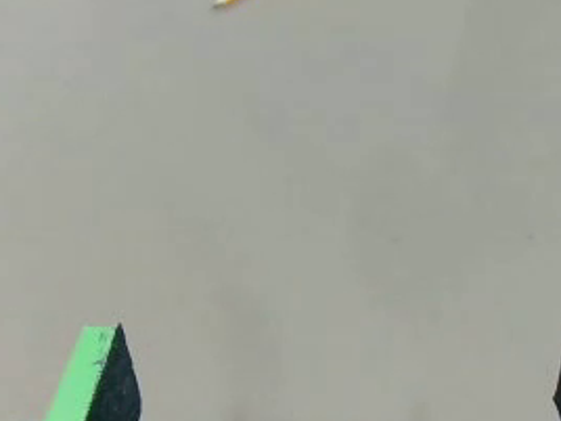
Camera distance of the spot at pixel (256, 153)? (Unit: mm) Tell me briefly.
About 500 millimetres from the camera.
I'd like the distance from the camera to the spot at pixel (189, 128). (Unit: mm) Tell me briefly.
Depth: 508 millimetres.
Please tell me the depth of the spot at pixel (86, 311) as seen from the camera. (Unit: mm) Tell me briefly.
I'd say 467 millimetres.
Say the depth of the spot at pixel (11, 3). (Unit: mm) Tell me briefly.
The camera is 549 millimetres from the spot at pixel (11, 3).
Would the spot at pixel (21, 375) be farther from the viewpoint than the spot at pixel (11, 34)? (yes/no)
No.
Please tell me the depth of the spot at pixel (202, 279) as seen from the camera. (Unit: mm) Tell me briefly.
The depth is 472 millimetres.
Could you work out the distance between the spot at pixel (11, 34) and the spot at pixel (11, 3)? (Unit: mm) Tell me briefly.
About 29 millimetres apart.
